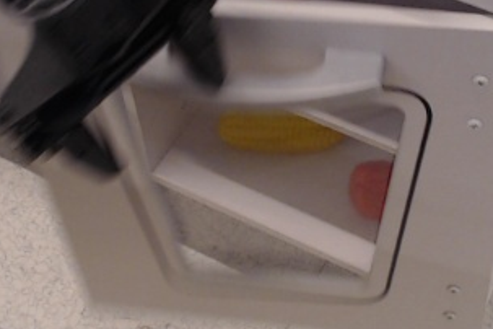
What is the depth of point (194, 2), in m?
0.417
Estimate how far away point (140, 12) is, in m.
0.402
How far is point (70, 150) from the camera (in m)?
0.404
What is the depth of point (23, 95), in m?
0.391
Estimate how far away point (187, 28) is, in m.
0.414
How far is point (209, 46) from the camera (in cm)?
43.1
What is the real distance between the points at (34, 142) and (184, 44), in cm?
7.4
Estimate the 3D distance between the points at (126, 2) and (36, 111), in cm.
5.7
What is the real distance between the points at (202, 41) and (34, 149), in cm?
8.2
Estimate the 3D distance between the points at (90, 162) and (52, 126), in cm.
2.8
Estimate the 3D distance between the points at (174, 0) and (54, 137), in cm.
7.4
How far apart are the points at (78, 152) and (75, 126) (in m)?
0.015
